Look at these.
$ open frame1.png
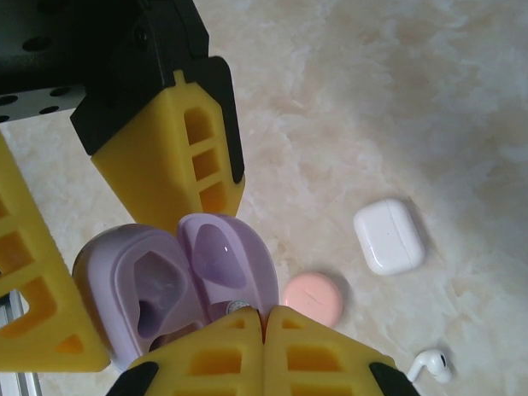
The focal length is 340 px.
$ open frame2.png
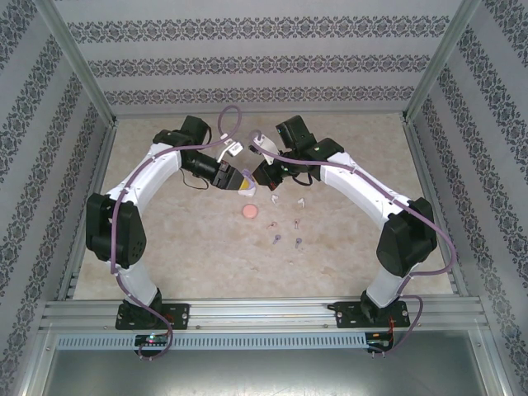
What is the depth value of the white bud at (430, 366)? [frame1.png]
237mm
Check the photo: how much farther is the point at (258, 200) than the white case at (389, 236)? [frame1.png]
61mm
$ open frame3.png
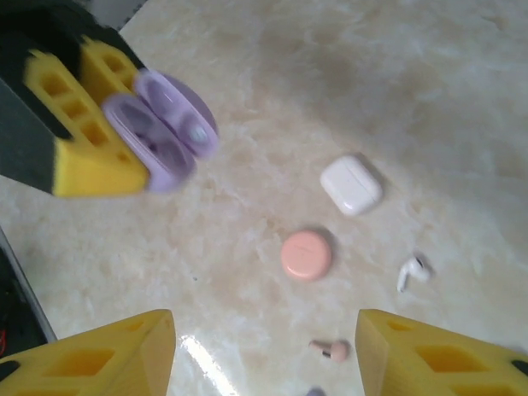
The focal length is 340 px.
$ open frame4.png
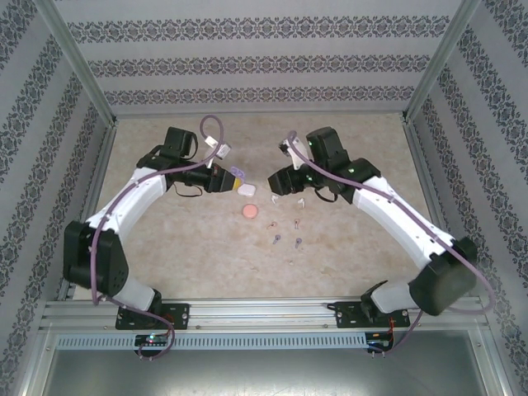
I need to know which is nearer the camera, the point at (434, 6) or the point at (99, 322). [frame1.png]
The point at (99, 322)
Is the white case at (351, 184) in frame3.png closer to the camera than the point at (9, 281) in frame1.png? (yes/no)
No
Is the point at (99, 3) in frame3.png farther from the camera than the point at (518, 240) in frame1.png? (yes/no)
Yes
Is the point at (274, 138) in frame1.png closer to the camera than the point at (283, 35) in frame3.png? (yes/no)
Yes
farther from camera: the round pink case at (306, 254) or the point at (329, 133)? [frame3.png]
The point at (329, 133)
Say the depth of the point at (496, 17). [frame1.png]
316mm
